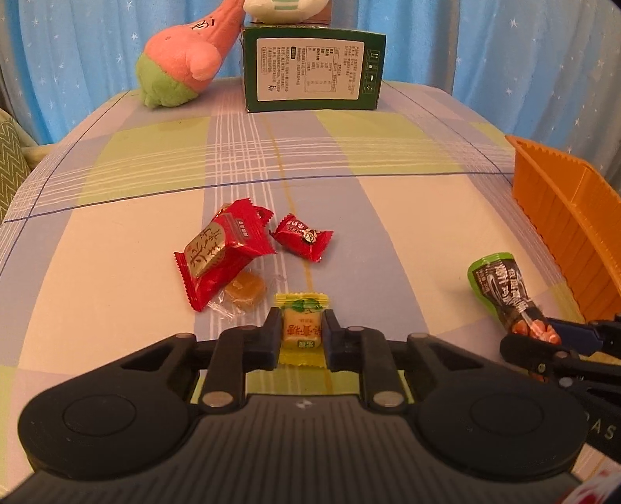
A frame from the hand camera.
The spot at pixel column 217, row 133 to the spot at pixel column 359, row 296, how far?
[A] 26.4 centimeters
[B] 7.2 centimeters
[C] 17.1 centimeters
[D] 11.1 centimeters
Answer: A
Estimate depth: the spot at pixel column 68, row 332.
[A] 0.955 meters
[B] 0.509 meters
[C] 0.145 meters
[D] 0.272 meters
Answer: C
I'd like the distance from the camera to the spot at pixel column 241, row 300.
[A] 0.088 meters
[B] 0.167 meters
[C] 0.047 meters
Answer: B
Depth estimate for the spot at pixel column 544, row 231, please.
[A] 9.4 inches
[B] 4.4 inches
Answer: A
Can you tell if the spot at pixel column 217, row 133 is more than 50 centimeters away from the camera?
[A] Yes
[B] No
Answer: B
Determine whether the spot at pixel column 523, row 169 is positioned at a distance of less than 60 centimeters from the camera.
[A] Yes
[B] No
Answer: A
